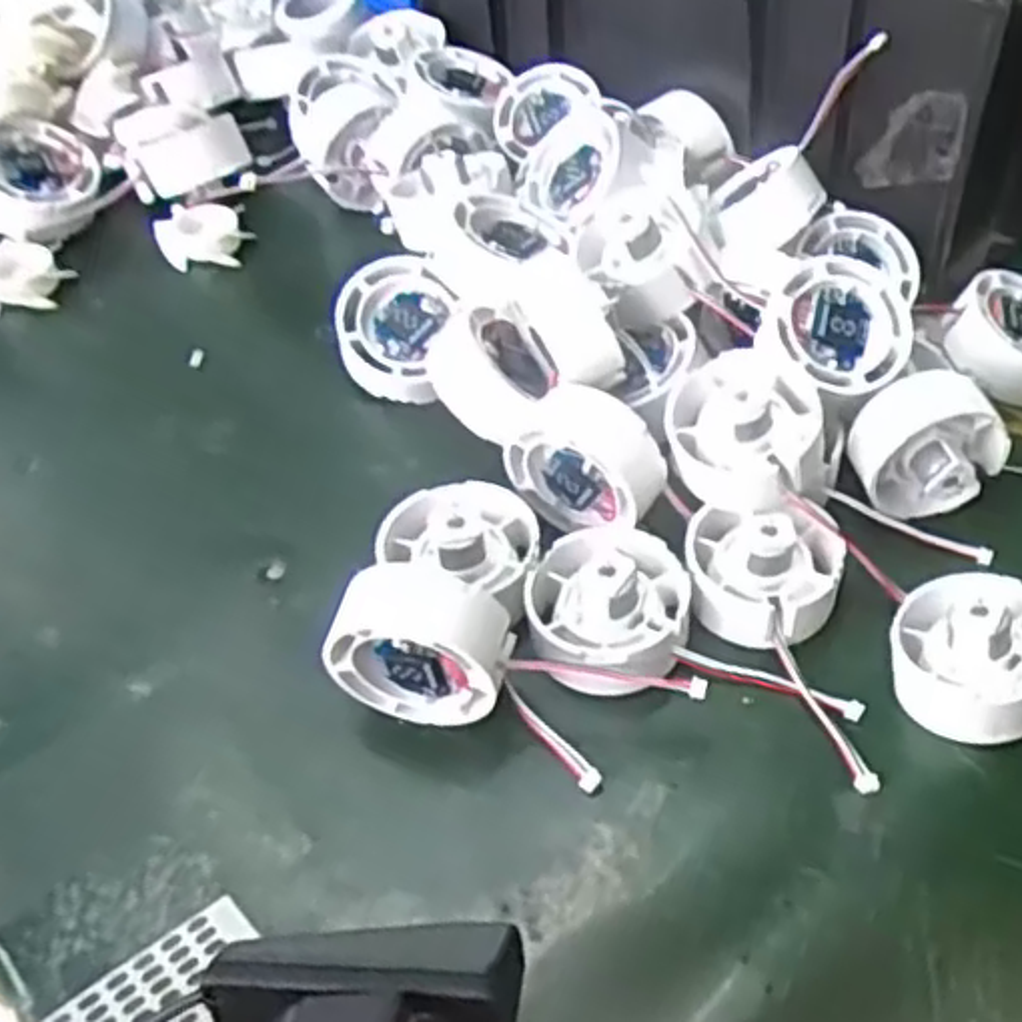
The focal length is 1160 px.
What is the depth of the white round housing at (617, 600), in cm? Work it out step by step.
Opposite edges: (607, 525), (607, 696)
True size ≈ 5.8 cm
Apparent size = 696 - 525 = 171 px
Depth = focal length · true size / apparent size = 1160 · 5.8 / 171 = 39.3 cm
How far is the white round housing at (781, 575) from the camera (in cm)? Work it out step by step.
Opposite edges: (684, 557), (846, 557)
True size ≈ 5.7 cm
Apparent size = 846 - 684 = 162 px
Depth = focal length · true size / apparent size = 1160 · 5.7 / 162 = 40.8 cm
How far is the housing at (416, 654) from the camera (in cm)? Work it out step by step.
Opposite edges: (322, 643), (512, 642)
True size ≈ 6.0 cm
Apparent size = √((512 - 322)² + (643 - 642)²) = 190 px
Depth = focal length · true size / apparent size = 1160 · 6.0 / 190 = 36.6 cm
